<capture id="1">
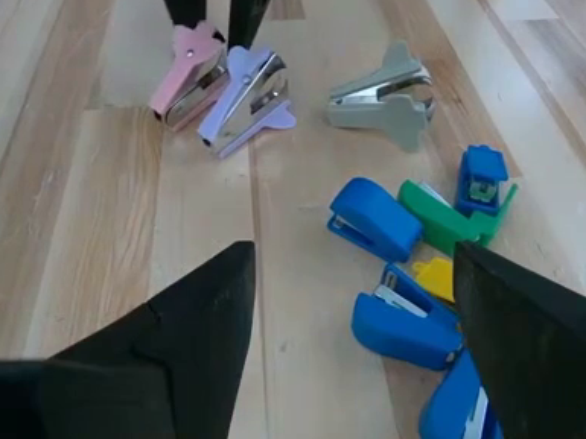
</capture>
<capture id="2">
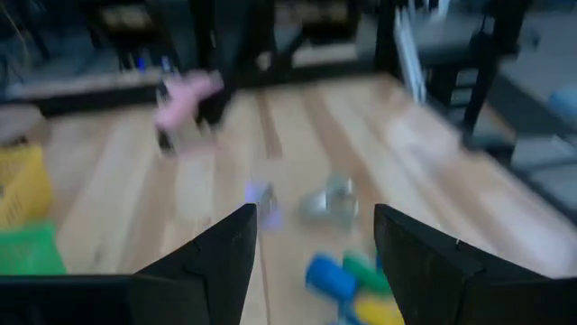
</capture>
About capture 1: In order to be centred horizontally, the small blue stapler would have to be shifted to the left.
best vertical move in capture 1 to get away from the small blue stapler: up
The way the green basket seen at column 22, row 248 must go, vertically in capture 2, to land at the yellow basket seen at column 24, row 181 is up.
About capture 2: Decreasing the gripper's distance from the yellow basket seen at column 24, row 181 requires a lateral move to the left.
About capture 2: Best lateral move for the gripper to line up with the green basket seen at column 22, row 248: left.
